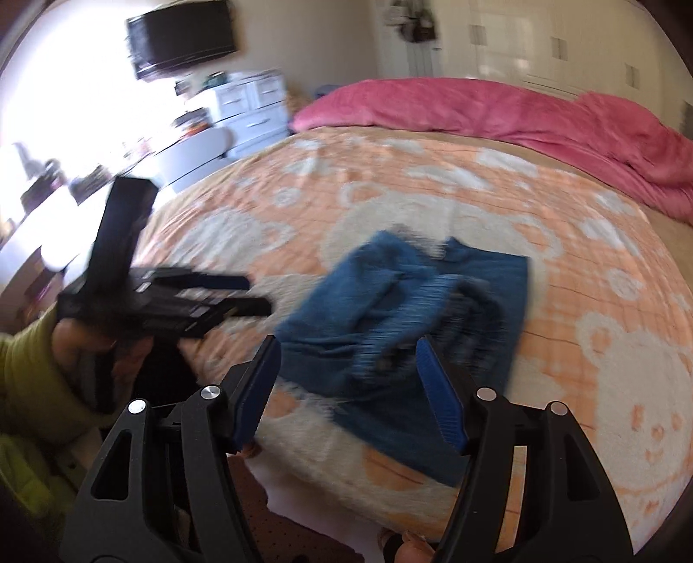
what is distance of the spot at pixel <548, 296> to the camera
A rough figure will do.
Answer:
~231 mm
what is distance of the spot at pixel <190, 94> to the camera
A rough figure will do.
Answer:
~1185 mm
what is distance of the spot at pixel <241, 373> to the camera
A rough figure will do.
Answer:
~87 mm
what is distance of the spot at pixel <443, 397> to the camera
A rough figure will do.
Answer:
~81 mm
